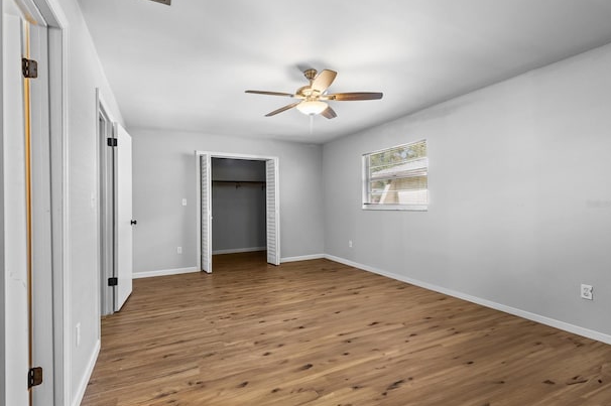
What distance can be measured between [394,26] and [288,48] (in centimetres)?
81

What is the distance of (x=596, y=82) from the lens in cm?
254

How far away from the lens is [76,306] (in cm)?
173

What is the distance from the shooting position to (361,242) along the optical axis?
5234 mm

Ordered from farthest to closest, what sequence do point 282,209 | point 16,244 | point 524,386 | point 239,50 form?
1. point 282,209
2. point 239,50
3. point 524,386
4. point 16,244

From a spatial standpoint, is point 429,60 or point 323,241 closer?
point 429,60

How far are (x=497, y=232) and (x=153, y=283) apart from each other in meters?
4.41

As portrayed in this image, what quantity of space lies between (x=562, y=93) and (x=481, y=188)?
1.09 meters

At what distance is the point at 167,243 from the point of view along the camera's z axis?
16.1ft

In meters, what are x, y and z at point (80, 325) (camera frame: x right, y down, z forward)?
(-1.36, 0.74, 1.81)

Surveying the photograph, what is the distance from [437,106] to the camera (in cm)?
387

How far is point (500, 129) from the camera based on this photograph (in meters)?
3.19

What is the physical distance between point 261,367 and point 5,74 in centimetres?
206

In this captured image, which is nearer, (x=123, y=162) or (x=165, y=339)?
(x=165, y=339)

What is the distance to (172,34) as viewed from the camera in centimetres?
221

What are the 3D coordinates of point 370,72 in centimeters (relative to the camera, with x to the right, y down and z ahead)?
(61, -123, 288)

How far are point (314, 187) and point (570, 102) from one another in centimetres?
417

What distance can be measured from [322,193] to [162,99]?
11.8 feet

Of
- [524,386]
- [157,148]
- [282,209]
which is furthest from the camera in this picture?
[282,209]

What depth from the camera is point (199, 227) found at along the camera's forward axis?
5.10 metres

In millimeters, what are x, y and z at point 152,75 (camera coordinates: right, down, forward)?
(-1454, -1217, 2871)

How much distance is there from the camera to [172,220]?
16.3ft

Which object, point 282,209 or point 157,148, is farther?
point 282,209
